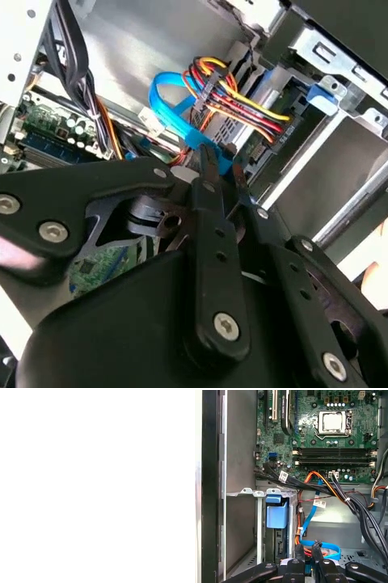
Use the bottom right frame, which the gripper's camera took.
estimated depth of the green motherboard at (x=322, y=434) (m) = 0.318
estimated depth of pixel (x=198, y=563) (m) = 0.383
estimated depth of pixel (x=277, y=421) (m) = 0.329
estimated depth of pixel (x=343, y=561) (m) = 0.297
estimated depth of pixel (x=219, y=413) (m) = 0.186
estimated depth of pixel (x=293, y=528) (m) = 0.207
